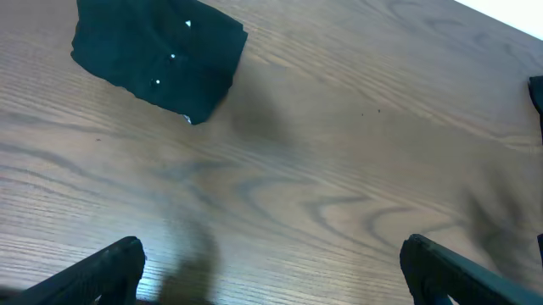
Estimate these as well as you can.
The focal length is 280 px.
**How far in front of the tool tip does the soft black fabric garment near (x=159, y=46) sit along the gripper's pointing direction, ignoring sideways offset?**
Measured along the approach axis, the fingertips are short of the soft black fabric garment near (x=159, y=46) by 298 millimeters.

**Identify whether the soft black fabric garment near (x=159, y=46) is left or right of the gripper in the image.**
Measured against the claw, the soft black fabric garment near (x=159, y=46) lies left.

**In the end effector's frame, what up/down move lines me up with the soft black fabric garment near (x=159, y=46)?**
The gripper's vertical error to the soft black fabric garment near (x=159, y=46), expressed in its own frame, is 41 millimeters up.

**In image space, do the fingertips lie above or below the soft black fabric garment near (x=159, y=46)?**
The fingertips appear below the soft black fabric garment near (x=159, y=46) in the picture.

